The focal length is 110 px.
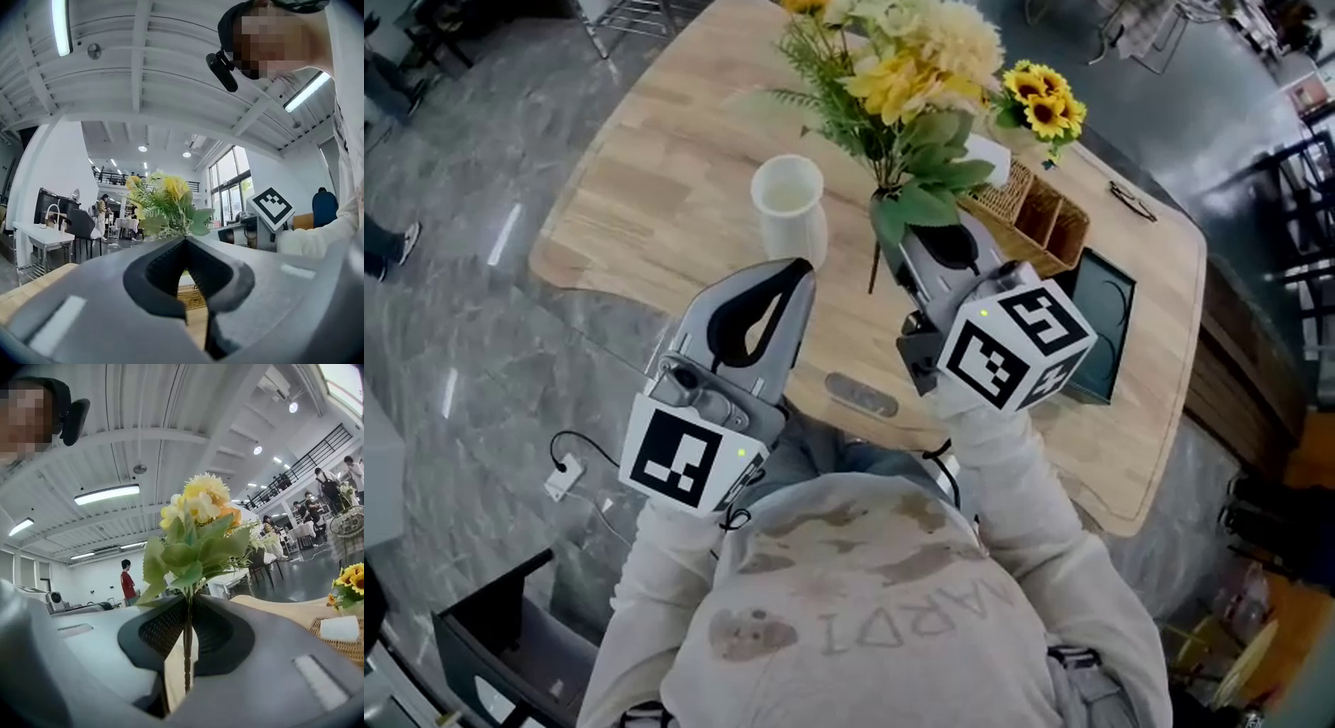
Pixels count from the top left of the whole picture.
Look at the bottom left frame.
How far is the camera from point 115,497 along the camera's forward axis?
205.4 cm

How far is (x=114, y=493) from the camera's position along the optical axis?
157.1 centimetres

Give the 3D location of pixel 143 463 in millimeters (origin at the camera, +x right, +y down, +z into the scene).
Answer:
(-669, -1390, 1511)

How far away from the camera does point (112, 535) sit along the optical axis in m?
3.697

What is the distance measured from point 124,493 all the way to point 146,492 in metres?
0.680

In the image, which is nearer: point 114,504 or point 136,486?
point 136,486

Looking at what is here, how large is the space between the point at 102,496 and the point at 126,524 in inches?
74.07

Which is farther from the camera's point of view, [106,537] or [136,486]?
[106,537]

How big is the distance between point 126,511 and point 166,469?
1.502m

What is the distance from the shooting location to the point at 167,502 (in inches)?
113.10

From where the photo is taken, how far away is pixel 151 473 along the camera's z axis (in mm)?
1764

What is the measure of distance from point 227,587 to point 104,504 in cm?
292.3

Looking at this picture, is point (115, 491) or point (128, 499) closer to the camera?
point (115, 491)

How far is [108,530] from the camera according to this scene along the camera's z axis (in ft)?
10.760

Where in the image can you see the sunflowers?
(356,580)

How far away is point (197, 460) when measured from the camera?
155.5 cm

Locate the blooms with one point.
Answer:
(198, 516)

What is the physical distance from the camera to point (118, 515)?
252.9cm

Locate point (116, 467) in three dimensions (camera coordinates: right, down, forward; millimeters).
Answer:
(-1111, -1278, 1398)
